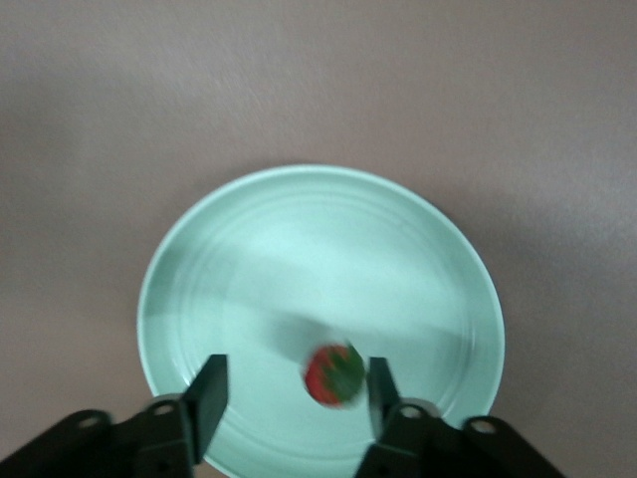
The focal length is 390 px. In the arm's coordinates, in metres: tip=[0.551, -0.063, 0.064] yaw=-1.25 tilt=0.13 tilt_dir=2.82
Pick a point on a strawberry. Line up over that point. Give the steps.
Strawberry: at (333, 374)
Going straight down, the gripper lands at: (312, 328)
Offset right in the image ≈ 0.014 m
Offset up in the image ≈ -0.016 m
Image right, in the arm's axes = (cos(yaw), sin(yaw)) = (cos(-1.25), sin(-1.25)) = (0.315, -0.949)
Image up, in the arm's axes = (-sin(yaw), cos(yaw)) = (0.949, 0.315)
Move = offset right * image right + offset up * image up = 0.014 * (0.315, -0.949) + (-0.016) * (0.949, 0.315) = (-0.011, -0.018) m
Goal = tip + move = (0.551, -0.063) + (-0.011, -0.018) = (0.540, -0.081) m
Length of the move = sqrt((-0.011)^2 + (-0.018)^2) = 0.021 m
Lined up already (within 0.02 m)? 0.021 >= 0.02, so no
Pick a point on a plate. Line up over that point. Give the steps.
Plate: at (200, 259)
Going straight down, the gripper lands at: (312, 328)
Offset right in the image ≈ -0.062 m
Offset up in the image ≈ 0.043 m
Image right, in the arm's axes = (cos(yaw), sin(yaw)) = (cos(-1.25), sin(-1.25)) = (0.315, -0.949)
Image up, in the arm's axes = (-sin(yaw), cos(yaw)) = (0.949, 0.315)
Move = offset right * image right + offset up * image up = -0.062 * (0.315, -0.949) + 0.043 * (0.949, 0.315) = (0.021, 0.072) m
Goal = tip + move = (0.551, -0.063) + (0.021, 0.072) = (0.572, 0.009) m
Length of the move = sqrt(0.021^2 + 0.072^2) = 0.075 m
Lined up already (within 0.02 m)? 0.075 >= 0.02, so no
